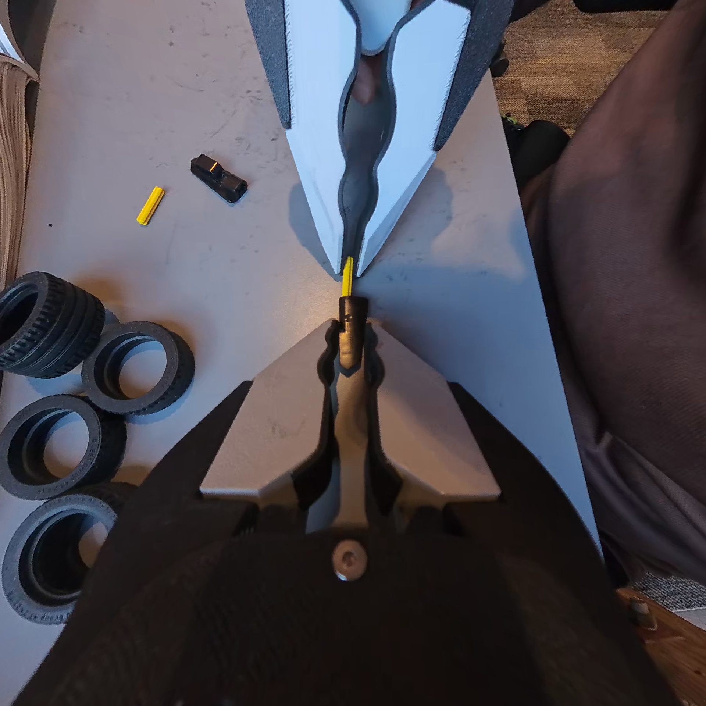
> Say the depth of the tyres @ (137,366). In centimetres, please.
~14.6 cm.
> camera to the tabletop @ (214,267) distance pls
In centimetres, please.
~16.0 cm.
> Tell me the distance from the viewpoint to the brown fabric @ (630,305). In centimetres, please.
~13.7 cm.
> how much deeper in the frame is the point at (705,679) than the point at (294,99)
In centimetres, please.
~34.5 cm.
> Please tell me the depth of the point at (402,448) as seen from the camera. In centimetres, please.
~7.4 cm.
> Is the point at (362,304) or is the point at (47,36) the farther one from the camera?
The point at (47,36).
